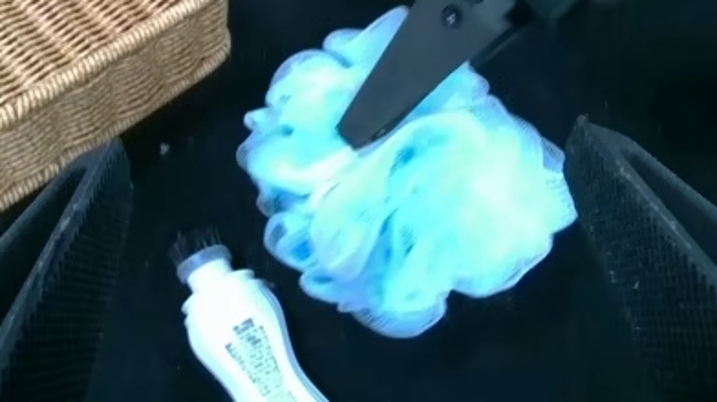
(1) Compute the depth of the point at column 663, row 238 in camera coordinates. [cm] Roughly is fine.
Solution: around 9 centimetres
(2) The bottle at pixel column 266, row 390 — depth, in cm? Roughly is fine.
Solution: around 24 centimetres
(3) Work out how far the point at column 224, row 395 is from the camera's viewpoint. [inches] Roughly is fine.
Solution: around 11 inches
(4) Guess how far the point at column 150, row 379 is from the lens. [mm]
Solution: around 267 millimetres
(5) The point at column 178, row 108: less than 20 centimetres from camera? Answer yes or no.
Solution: no
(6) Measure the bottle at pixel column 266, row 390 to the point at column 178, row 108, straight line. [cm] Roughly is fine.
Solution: around 17 centimetres
